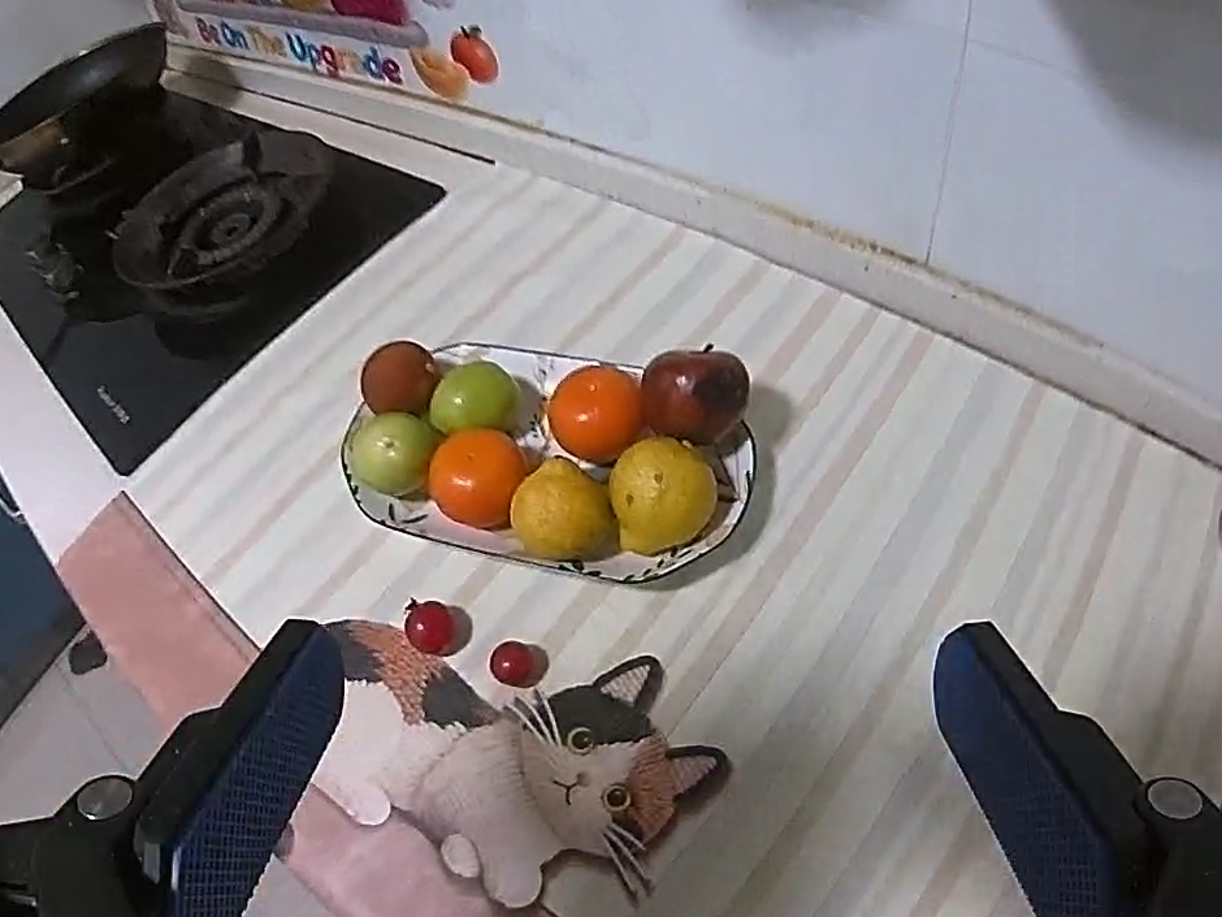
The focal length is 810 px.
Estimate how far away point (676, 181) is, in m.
0.659
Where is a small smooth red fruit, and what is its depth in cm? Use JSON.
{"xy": [428, 626], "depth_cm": 45.2}
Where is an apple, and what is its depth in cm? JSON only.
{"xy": [694, 397], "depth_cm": 46.8}
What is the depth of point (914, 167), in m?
0.516
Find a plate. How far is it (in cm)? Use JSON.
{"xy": [536, 373], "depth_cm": 57.1}
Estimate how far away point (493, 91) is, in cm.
72.6
